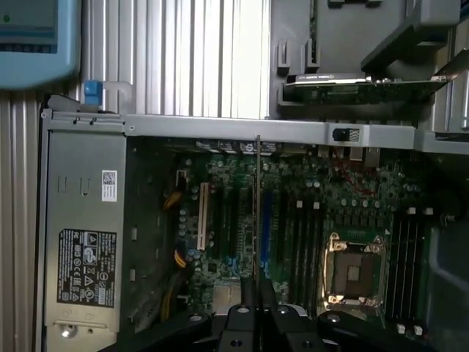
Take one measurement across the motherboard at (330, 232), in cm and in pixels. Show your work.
Actual size ≈ 32.3 cm
Endpoints: (175, 221), (425, 239)
Apparent size = √((425 − 175)² + (239 − 221)²) = 251 px
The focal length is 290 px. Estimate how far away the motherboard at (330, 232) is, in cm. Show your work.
Distance from the camera = focal length × actual size / apparent size = 290 × 32.3 / 251 = 37.3 cm
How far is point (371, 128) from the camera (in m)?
0.216
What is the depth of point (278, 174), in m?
0.375
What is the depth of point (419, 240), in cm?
36.2
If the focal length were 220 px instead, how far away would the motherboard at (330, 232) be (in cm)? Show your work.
Distance from the camera = focal length × actual size / apparent size = 220 × 32.3 / 251 = 28.3 cm
